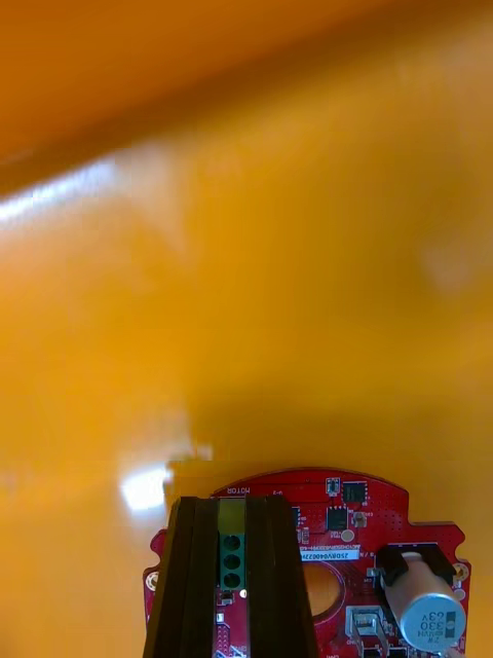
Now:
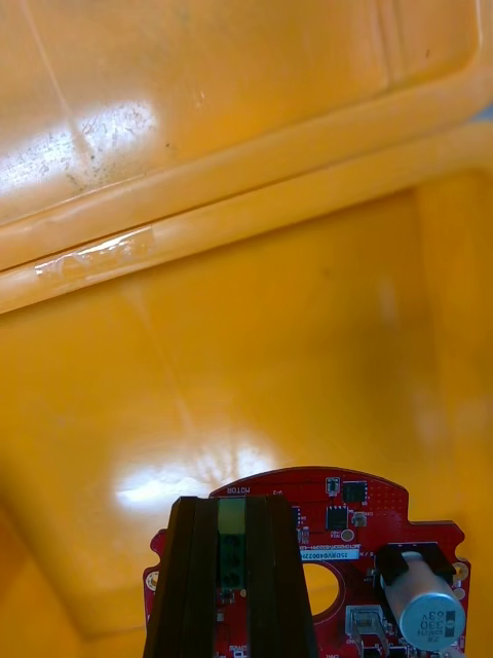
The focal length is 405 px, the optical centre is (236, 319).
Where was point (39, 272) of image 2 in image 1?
out of view
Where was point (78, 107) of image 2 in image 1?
out of view
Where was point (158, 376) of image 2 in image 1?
[213, 377]
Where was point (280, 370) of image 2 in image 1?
[476, 348]
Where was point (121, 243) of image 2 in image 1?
out of view
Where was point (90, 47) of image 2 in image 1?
out of view
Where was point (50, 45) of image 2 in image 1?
out of view
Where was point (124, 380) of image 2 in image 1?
[140, 390]
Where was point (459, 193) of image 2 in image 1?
out of view
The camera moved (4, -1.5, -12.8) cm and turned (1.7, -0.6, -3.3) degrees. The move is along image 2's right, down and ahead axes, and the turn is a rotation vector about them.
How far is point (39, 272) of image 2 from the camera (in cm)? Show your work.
Same point in image 1: out of view, so can't triangulate
Estimated depth ~ 15.2 cm
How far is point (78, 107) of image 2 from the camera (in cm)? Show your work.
Same point in image 1: out of view, so can't triangulate
Estimated depth ~ 19.1 cm
